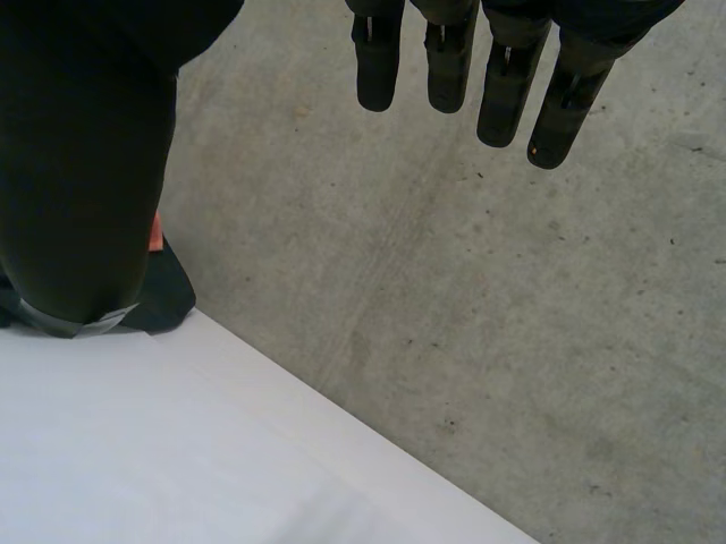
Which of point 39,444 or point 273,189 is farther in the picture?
point 273,189

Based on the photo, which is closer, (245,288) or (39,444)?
(39,444)

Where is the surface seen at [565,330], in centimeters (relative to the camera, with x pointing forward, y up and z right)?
(61.9, -8.6, 28.7)

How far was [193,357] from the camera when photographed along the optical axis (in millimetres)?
648

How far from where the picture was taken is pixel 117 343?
581 mm

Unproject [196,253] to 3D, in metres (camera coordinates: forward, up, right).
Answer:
(0.845, 0.028, -0.307)

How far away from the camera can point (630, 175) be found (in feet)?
1.960

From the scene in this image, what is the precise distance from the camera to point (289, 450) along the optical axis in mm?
541

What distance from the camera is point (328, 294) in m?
0.748

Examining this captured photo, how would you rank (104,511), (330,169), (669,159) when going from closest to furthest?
(104,511), (669,159), (330,169)

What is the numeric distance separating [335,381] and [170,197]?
48.3cm

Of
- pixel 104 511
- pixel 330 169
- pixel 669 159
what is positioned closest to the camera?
pixel 104 511

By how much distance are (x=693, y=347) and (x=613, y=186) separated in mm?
231

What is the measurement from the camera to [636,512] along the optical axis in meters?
0.580

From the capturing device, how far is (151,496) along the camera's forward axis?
379 mm

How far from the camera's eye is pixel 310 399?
0.702 metres

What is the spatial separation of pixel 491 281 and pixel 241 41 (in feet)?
2.069

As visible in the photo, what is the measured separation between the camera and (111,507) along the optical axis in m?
0.352

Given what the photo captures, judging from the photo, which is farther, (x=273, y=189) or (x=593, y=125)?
(x=273, y=189)

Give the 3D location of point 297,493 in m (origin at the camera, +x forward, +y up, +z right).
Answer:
(0.473, -0.240, -0.065)

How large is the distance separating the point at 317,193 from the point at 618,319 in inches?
19.36

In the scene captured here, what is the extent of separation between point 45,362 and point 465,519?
54.1cm

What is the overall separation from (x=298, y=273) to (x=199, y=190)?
268 mm
